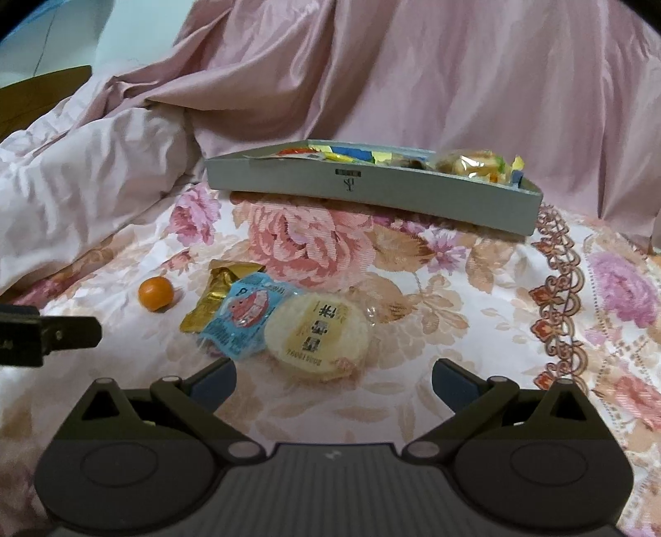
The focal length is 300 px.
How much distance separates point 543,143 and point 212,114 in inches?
22.95

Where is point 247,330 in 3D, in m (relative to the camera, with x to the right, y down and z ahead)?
(-0.064, 0.033, 0.220)

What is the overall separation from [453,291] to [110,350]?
11.72 inches

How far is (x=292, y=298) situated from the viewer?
0.762ft

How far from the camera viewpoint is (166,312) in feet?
0.820

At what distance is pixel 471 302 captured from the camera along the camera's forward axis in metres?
0.244

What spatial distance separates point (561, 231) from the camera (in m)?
0.235

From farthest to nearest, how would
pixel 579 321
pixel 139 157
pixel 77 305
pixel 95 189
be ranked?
pixel 139 157 → pixel 95 189 → pixel 77 305 → pixel 579 321

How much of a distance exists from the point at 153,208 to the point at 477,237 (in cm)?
44.3

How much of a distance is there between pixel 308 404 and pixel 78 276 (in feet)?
1.110

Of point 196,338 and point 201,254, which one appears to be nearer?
point 196,338

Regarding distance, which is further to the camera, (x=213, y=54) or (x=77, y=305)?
(x=213, y=54)

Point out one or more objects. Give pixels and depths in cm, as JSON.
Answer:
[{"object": "blue packet", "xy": [240, 319], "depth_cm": 22.5}, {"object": "round cream rice cracker", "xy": [317, 336], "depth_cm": 20.2}, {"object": "small orange", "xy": [155, 293], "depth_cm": 24.2}, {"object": "rumpled pink quilt", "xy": [82, 173], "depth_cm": 26.9}, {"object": "grey box", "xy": [372, 190], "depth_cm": 24.8}, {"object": "gold packet", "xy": [215, 300], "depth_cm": 25.6}]

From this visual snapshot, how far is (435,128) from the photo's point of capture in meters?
0.477

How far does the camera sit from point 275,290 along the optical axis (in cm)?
25.3

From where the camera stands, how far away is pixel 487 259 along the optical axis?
0.239 meters

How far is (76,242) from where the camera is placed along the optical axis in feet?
0.896

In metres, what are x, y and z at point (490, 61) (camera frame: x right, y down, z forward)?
(0.262, -0.377, 0.360)
